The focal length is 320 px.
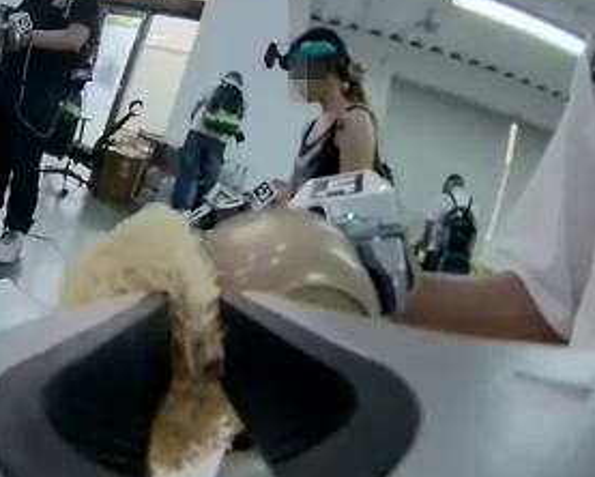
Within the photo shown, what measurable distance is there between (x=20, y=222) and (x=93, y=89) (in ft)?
11.282

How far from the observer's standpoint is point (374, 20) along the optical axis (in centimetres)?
310.6

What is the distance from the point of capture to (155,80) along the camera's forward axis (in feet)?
11.752

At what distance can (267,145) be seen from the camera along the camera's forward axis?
3.456 metres

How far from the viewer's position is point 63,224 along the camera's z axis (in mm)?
1866

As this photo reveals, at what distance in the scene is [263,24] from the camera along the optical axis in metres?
3.223

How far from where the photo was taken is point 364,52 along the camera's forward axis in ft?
11.213

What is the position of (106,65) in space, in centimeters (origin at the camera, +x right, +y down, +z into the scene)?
(-257.9, -235.8, 350.6)

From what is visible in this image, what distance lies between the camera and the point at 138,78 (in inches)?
140.63

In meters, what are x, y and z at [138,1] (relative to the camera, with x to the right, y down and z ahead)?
(-2.028, -3.255, 3.278)

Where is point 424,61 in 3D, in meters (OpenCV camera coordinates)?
(1.561, -1.873, 3.453)

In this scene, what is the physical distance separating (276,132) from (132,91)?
209.2cm

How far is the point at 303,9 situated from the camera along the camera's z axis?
2645 mm

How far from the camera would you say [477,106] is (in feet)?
12.169
